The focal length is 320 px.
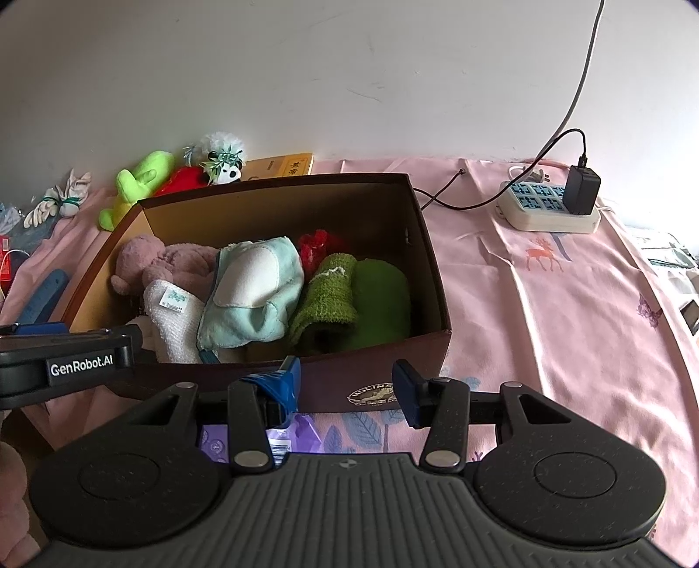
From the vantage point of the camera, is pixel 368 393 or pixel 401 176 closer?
pixel 368 393

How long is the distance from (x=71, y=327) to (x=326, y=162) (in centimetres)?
49.7

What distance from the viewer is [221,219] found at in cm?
34.9

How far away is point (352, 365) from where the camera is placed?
0.606ft

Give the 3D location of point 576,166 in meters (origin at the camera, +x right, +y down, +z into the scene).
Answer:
(0.320, -0.167, 0.358)

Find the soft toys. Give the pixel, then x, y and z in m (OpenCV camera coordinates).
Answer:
(174, 262), at (-0.163, -0.020, 0.273)

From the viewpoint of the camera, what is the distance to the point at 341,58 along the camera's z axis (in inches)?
17.55

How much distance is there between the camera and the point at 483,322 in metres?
0.316

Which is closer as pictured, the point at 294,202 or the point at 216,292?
the point at 216,292

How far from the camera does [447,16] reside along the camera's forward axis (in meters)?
0.379

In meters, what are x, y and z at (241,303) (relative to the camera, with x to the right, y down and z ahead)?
(-0.074, 0.013, 0.214)

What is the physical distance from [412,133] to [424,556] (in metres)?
0.609

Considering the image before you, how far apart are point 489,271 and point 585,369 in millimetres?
163

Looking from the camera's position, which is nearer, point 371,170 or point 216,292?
point 216,292

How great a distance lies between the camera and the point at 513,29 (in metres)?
0.376

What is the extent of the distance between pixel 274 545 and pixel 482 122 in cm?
64.5

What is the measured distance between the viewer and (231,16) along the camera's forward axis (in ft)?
1.230

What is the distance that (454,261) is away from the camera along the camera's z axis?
37.9 cm
